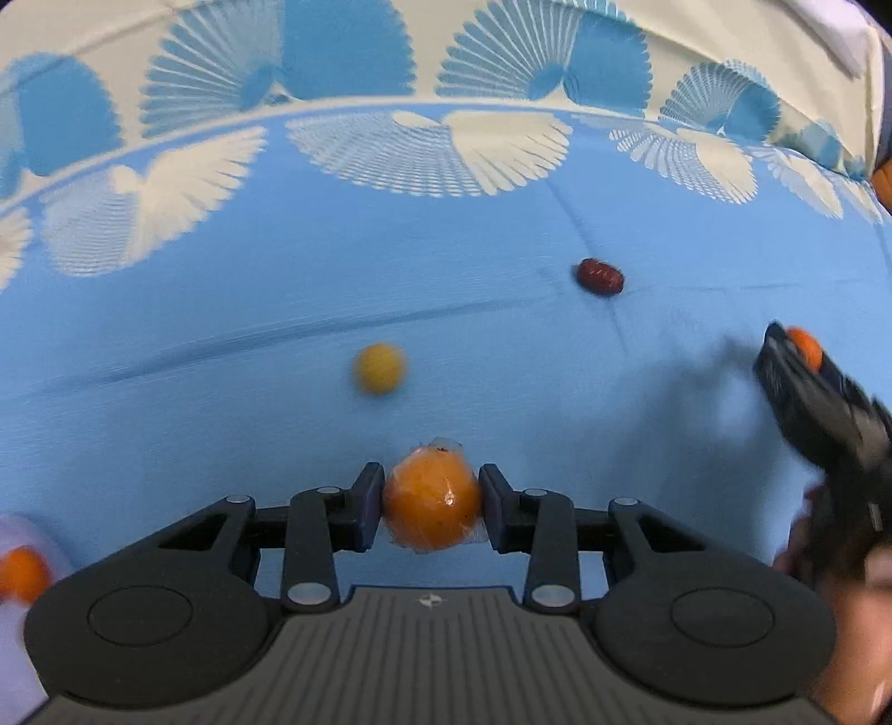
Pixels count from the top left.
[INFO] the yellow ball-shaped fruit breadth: 28 mm.
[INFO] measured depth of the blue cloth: 241 mm.
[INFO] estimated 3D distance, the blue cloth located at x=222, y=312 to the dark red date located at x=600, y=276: 246 mm.
